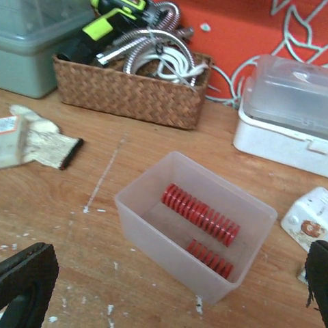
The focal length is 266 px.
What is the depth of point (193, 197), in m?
0.342
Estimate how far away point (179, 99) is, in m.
0.437
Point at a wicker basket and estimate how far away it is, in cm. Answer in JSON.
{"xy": [132, 89], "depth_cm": 44.0}
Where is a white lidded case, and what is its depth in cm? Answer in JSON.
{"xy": [318, 123], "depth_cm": 39.8}
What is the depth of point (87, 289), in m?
0.267
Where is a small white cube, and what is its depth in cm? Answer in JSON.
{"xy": [318, 218], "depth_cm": 31.2}
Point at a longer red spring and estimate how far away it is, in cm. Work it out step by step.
Position in the image: (200, 214)
Edges: (165, 190), (234, 237)
Span in the image = sqrt((234 - 165)^2 + (237 - 190)^2) = 83 px
True span: about 10.1 cm
Depth = focal length * true span / span in the image = 266 * 10.1 / 83 = 32.4 cm
